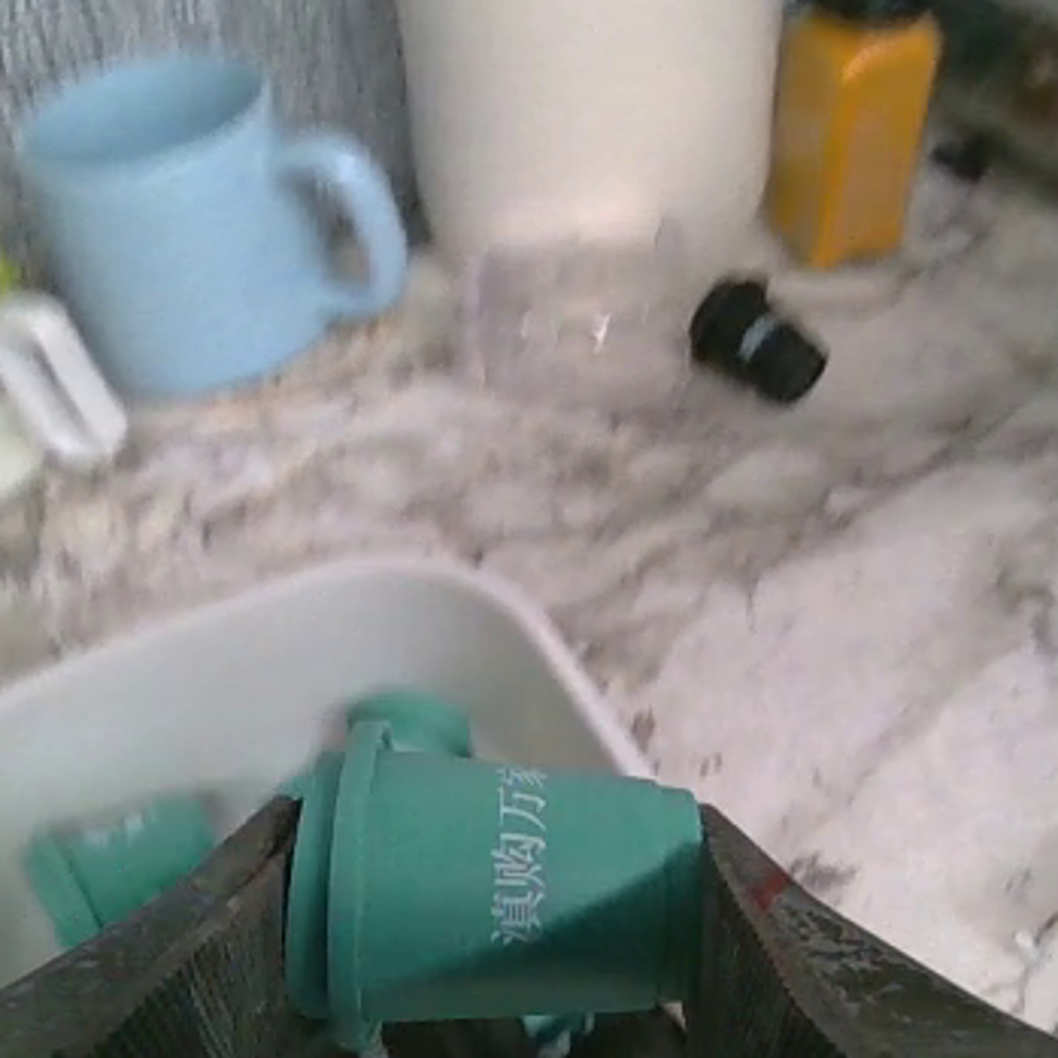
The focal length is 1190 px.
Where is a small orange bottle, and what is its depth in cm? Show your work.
Position in the image: (862, 50)
Edge pixels: (776, 102), (923, 120)
Span in pixels = sqrt((923 - 776)**2 + (120 - 102)**2) = 148 px
Real span ~ 5.3 cm
Distance = focal length * real span / span in pixels = 1190 * 5.3 / 148 = 42.6 cm
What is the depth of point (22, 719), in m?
0.28
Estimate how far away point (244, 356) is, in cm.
42.3
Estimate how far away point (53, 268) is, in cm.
41.0
